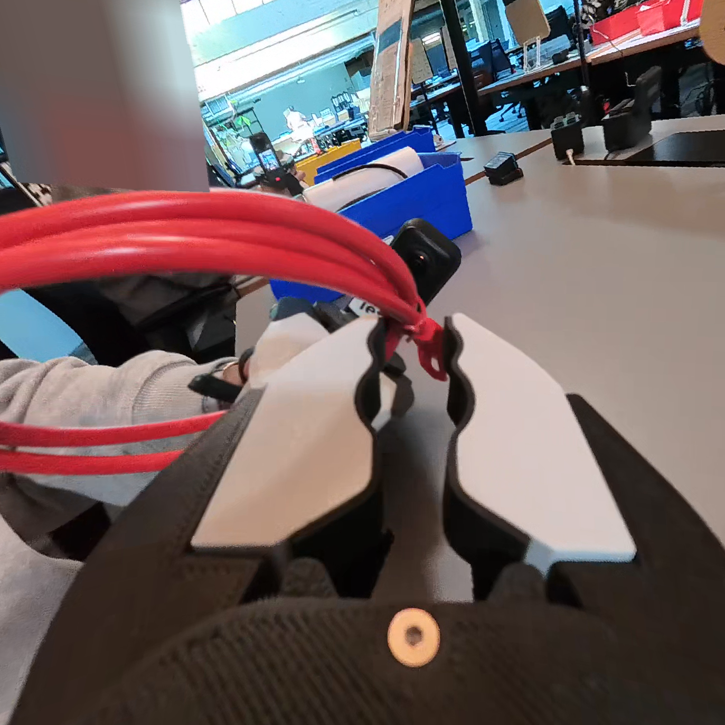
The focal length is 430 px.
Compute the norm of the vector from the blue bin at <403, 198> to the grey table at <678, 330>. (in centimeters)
35.9 cm.
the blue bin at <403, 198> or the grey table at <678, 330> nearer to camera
The grey table.
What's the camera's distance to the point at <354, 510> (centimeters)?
7.2 cm.
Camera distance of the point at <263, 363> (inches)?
7.1 in.
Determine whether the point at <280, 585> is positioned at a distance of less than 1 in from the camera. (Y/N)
N.
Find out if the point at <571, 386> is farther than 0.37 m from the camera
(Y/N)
N.
